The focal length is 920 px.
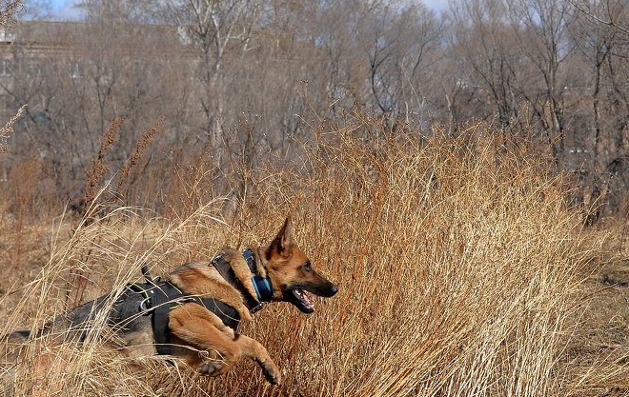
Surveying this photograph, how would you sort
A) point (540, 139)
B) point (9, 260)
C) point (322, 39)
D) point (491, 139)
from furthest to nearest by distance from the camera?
point (322, 39)
point (9, 260)
point (540, 139)
point (491, 139)

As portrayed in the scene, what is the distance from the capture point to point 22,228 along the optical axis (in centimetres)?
1095

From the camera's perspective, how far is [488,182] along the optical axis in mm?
5647

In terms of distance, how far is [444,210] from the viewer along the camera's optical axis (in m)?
5.12

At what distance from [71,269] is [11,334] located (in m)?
0.43

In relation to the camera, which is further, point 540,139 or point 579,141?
point 579,141

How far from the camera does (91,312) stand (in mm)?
4396

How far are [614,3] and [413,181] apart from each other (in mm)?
14035

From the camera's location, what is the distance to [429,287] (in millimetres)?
4822

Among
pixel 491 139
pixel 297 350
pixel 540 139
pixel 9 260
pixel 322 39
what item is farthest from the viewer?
pixel 322 39

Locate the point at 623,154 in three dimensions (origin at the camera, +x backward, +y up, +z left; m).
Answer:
(-17.64, 0.82, -5.82)

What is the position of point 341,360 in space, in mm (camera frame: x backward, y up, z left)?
(-4680, -828, -138)

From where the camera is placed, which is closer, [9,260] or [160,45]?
[9,260]

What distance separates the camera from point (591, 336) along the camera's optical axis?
756cm

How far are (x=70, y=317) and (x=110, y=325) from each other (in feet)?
0.67

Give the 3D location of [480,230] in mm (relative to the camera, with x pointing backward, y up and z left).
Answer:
(-5159, -182, -924)

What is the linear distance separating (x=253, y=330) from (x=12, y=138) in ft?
49.0

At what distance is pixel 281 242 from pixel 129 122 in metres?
13.3

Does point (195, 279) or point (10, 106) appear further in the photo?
point (10, 106)

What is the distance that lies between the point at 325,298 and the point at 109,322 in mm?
1142

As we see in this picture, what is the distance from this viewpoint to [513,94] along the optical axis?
19.3 m

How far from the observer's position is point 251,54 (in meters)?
26.1

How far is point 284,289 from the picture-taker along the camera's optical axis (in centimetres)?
478
